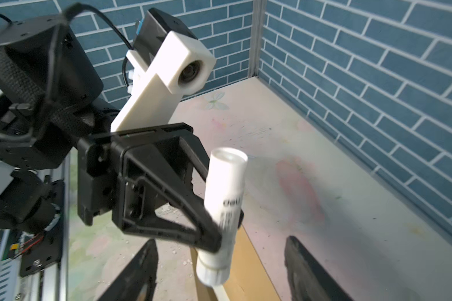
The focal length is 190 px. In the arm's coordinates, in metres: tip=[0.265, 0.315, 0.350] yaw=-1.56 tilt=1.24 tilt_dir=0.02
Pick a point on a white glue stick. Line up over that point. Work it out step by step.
White glue stick: pixel (224, 192)
Going straight down, the gripper lands at: (217, 273)
Error right in the picture ≈ 0.004 m
Error up in the picture ≈ 0.030 m
Picture right, in the arm's axes = (cos(yaw), sin(yaw)) = (cos(-1.56), sin(-1.56)) = (0.011, -1.000)
Picture up, in the arm's axes = (-sin(yaw), cos(yaw)) = (1.000, 0.011)
Move = error right × picture right + error up × picture up = 0.004 × (0.011, -1.000) + 0.030 × (1.000, 0.011) = (0.030, -0.004) m
Target = tip + move = (0.265, 0.315) + (0.030, -0.004) = (0.295, 0.311) m
Distance to move = √(0.030² + (-0.004)²) = 0.030 m
Lined up before moving (within 0.02 m)? 0.030 ≥ 0.02, so no
